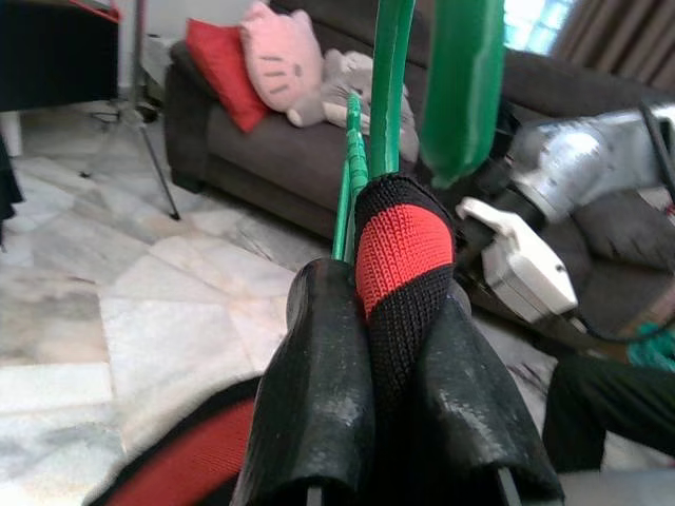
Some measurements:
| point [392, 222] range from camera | 66 mm. |
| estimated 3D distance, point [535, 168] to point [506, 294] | 108 mm. |
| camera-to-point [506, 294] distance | 260 mm. |
